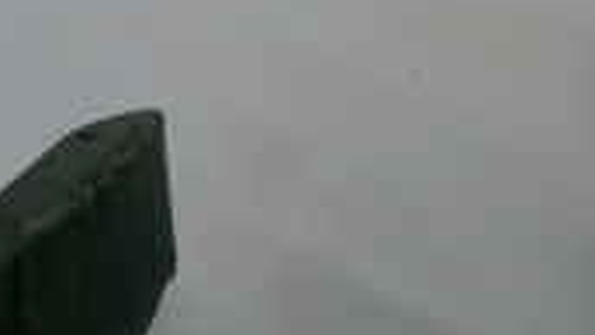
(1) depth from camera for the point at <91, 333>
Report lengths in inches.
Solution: roughly 3.0 inches
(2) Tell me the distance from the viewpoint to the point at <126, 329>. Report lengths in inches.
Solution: roughly 3.3 inches
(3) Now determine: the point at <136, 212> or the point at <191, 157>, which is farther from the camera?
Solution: the point at <191, 157>
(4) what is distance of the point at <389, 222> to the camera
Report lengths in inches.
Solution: roughly 4.9 inches
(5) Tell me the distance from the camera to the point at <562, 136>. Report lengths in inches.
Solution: roughly 5.0 inches
